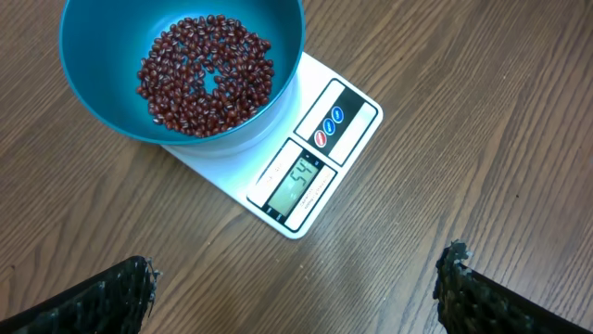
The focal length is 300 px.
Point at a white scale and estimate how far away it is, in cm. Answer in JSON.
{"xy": [279, 163], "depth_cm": 27.0}
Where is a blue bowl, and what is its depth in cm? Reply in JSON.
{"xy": [109, 28], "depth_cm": 23.6}
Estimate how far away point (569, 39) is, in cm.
32.5
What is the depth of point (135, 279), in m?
0.088
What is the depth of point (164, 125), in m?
0.250
